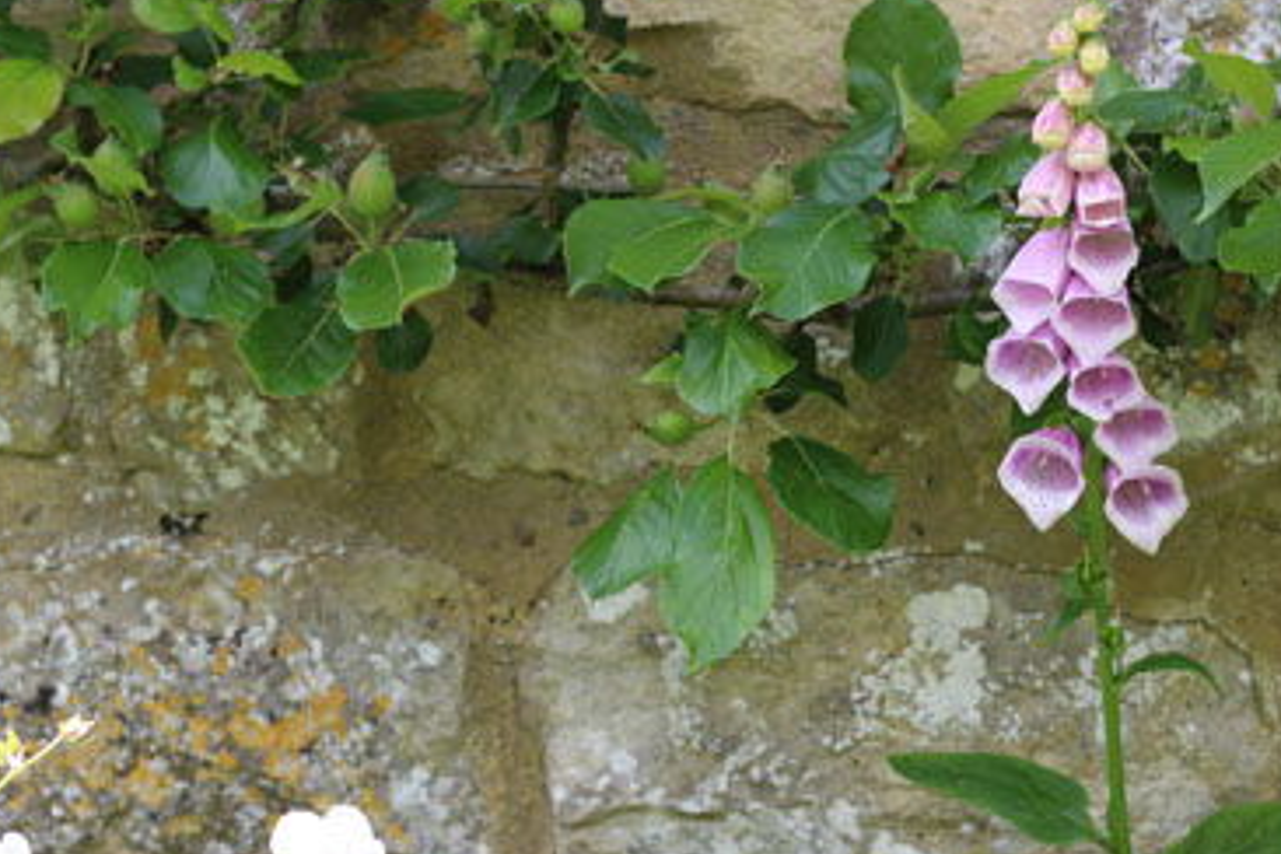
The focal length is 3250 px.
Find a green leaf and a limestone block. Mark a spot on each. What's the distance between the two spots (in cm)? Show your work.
Green leaf: pixel (1009, 792), depth ~ 128.1 cm
Limestone block: pixel (838, 733), depth ~ 136.8 cm
Offset in the image plane ~ 6.9 cm
Depth offset = 136.8 - 128.1 = 8.7 cm
Total distance = sqrt(offset in the image plane**2 + depth offset**2) = sqrt(6.9**2 + 8.7**2) = 11.1 cm
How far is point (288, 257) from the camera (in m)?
1.305
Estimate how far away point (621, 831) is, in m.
1.380
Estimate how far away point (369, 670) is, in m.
1.388
